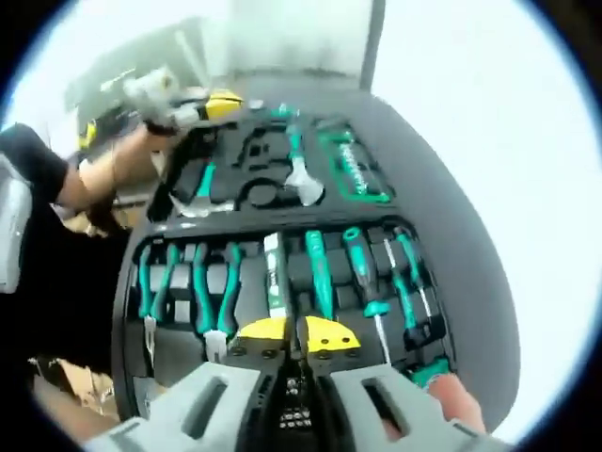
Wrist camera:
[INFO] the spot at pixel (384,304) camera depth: 17.7 centimeters
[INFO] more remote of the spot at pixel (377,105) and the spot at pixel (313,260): the spot at pixel (377,105)
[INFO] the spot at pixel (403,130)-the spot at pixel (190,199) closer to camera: the spot at pixel (190,199)
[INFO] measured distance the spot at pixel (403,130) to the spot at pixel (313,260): 49.6 centimeters
